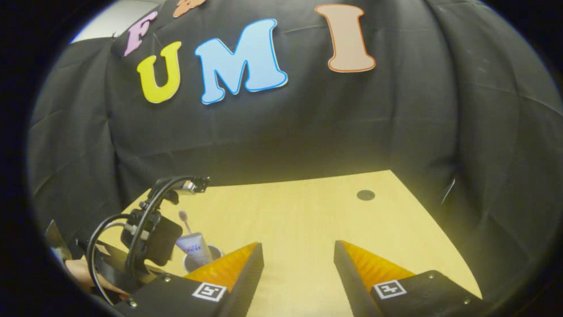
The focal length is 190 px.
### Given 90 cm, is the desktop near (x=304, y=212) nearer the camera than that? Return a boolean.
true

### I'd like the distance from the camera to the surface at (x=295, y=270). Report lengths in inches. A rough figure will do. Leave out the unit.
11

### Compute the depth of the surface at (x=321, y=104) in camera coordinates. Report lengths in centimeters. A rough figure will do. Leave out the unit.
53

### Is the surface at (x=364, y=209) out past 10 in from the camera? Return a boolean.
true

